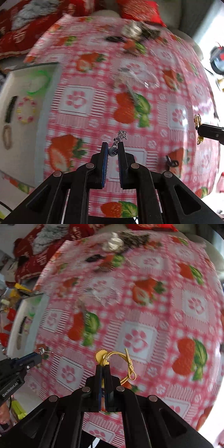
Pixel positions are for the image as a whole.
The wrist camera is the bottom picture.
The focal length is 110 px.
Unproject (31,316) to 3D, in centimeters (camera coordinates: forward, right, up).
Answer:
(32.1, -30.9, 8.1)

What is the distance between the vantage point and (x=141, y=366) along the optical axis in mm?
190

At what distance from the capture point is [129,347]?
0.205 metres

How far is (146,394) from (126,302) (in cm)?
19.7

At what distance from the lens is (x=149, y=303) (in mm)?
216

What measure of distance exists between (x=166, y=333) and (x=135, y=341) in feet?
0.214

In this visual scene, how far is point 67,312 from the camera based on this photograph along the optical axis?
0.275 metres

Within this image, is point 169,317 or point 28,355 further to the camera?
point 169,317

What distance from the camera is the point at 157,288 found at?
0.718ft

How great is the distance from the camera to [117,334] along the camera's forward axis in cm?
21.9

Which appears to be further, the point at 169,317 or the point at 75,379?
the point at 75,379

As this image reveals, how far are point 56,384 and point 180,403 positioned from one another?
0.302 meters

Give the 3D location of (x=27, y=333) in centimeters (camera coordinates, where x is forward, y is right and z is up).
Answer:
(31.1, -32.2, 1.5)

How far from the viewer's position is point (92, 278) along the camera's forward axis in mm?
283

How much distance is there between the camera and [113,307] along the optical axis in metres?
0.237

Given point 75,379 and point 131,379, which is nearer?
point 131,379

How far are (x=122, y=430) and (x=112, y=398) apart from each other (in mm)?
182
